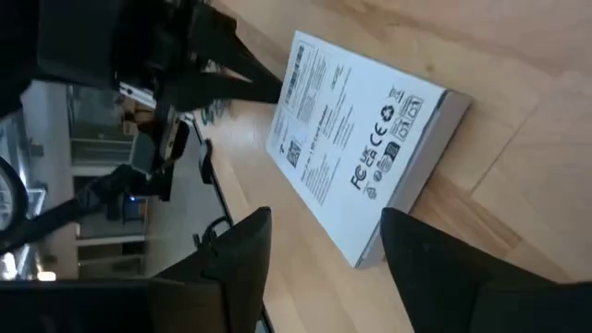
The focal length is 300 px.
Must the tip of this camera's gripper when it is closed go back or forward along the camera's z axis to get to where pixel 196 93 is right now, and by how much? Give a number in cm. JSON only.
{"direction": "forward", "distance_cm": 11.3}

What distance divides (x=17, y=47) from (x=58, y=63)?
54 millimetres

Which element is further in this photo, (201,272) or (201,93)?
(201,93)

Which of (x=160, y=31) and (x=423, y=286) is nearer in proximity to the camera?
(x=423, y=286)

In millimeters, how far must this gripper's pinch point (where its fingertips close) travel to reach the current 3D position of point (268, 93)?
141

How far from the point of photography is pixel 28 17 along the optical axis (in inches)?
7.48

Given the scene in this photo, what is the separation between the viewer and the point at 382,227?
0.353 feet

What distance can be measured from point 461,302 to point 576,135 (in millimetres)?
60

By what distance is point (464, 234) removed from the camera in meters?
0.111

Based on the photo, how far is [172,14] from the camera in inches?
8.05

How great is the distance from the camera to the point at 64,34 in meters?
0.159

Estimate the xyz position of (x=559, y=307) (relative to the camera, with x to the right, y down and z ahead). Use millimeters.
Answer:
(37, 20, 42)

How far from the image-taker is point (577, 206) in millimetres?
82

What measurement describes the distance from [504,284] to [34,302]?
0.242 ft

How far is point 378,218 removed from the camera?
131 millimetres

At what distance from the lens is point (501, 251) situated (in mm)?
100

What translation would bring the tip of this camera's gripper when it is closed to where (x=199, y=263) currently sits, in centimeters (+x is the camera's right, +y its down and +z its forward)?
(-3.2, 0.2, -4.4)

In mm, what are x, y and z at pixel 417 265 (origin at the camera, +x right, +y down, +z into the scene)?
(32, 26, 80)

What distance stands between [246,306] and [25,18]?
0.235 meters

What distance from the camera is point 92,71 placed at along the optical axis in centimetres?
17.3

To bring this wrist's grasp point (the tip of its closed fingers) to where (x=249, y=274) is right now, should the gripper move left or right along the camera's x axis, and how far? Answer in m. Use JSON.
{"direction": "left", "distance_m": 0.023}

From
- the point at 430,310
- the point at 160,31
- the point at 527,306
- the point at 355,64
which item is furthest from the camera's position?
the point at 160,31

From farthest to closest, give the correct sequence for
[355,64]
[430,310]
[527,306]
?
[355,64] → [430,310] → [527,306]

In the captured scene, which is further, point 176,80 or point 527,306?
point 176,80

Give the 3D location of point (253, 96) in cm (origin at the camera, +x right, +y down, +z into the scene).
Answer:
(-3.3, -5.3, 22.7)
